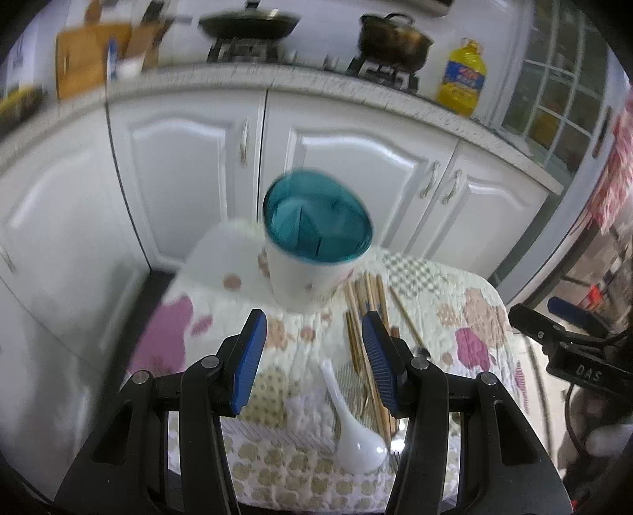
(1) Which of these is closer to the viewer: the white ceramic soup spoon at pixel (352, 427) or the spot at (458, 103)?
a) the white ceramic soup spoon at pixel (352, 427)
b) the spot at (458, 103)
Solution: a
(2) Order the spot at (342, 438) and the spot at (468, 343) by distance to the camera: which is closest?
a) the spot at (342, 438)
b) the spot at (468, 343)
Solution: a
(3) Depth estimate for the spot at (357, 252), please.
a) 44.0 cm
b) 23.9 cm
c) 7.1 cm
d) 13.0 cm
Solution: b
(4) Next, the distance between the spot at (171, 282) and the spot at (357, 252).
a) 132.8 cm
b) 83.6 cm
Solution: b
(5) distance from the spot at (338, 319) to the white ceramic soup spoon at pixel (352, 427)?
a) 5.9 cm
b) 22.3 cm
c) 14.3 cm
d) 9.1 cm
Solution: c
